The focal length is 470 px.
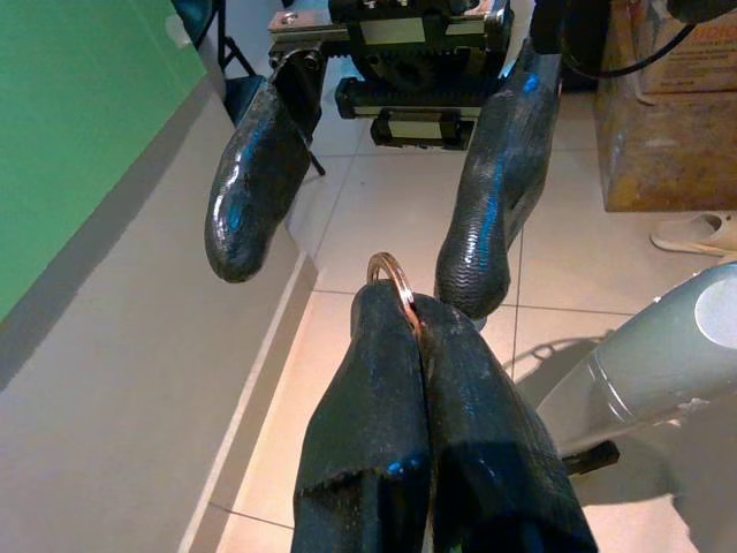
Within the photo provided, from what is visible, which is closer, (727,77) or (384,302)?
(384,302)

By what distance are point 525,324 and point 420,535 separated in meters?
1.041

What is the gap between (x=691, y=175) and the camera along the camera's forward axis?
3.459 feet

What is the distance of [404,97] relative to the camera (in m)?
0.153

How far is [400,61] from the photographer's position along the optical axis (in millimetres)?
145

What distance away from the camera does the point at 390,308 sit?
0.293ft

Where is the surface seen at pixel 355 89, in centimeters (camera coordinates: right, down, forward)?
(-0.6, -6.6, 16.0)

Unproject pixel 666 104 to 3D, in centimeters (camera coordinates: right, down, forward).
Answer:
(60.0, -36.1, 93.4)

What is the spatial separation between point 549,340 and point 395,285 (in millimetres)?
981

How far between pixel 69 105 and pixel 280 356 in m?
0.679

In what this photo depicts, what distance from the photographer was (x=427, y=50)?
13.7 centimetres

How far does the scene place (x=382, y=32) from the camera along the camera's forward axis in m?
0.137

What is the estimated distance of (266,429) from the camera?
39.81 inches

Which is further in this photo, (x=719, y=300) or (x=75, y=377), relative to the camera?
(x=75, y=377)

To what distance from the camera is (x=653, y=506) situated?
31.23 inches

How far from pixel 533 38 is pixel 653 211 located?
1.227m

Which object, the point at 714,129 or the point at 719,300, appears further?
the point at 714,129
